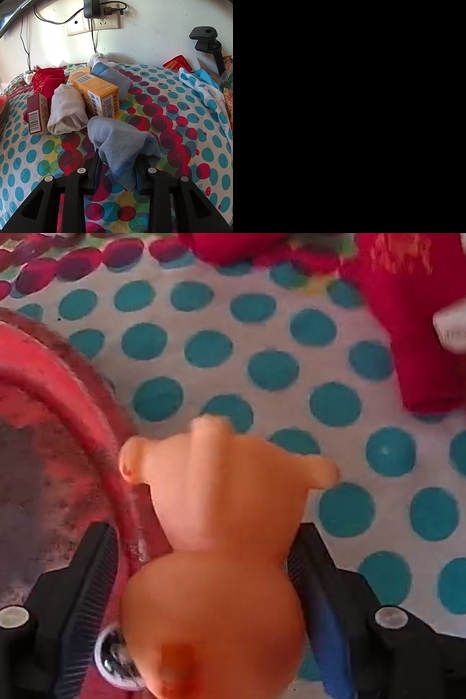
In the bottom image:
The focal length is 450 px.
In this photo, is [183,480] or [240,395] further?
[240,395]

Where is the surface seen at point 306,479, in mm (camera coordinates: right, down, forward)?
(18, 3, 105)

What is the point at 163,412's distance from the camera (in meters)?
0.208

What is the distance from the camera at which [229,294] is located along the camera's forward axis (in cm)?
23.3

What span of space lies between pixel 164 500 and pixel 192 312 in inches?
6.13

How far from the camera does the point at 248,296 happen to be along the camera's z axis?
23.2 cm

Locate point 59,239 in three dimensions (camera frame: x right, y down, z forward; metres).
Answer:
(-0.121, -0.157, 0.265)

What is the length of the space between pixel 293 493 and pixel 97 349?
164 millimetres

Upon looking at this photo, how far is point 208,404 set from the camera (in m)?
0.208

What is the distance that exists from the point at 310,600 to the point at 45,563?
0.133m

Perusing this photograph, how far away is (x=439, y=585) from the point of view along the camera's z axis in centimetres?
16.9

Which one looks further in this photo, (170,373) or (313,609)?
(170,373)

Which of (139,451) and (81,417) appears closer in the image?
(139,451)

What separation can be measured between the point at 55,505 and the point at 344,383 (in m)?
0.148

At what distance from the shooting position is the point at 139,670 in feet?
0.280

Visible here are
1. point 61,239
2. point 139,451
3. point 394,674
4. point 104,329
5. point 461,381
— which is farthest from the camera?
point 61,239

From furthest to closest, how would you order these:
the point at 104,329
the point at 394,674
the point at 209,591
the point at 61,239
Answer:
the point at 61,239 > the point at 104,329 > the point at 209,591 > the point at 394,674

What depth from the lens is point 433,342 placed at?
0.588 ft

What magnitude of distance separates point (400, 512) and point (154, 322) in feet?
0.519

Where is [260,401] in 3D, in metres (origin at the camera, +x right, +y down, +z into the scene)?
(0.013, -0.030, 0.207)

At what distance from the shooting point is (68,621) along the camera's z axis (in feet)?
0.248

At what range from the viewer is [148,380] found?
0.705ft

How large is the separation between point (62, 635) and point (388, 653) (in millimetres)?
58
